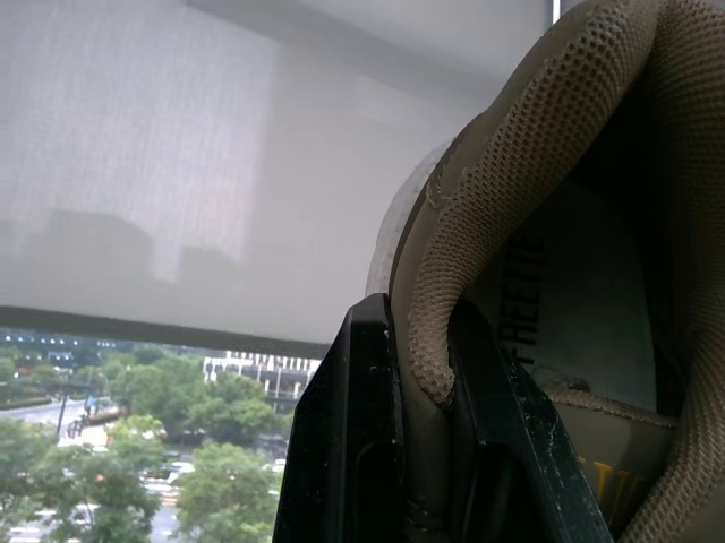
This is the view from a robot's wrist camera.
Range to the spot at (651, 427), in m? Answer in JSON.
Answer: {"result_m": 0.081}
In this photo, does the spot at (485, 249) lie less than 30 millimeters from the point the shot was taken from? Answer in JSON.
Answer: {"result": false}
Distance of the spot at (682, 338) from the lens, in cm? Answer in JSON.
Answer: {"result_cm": 9.5}
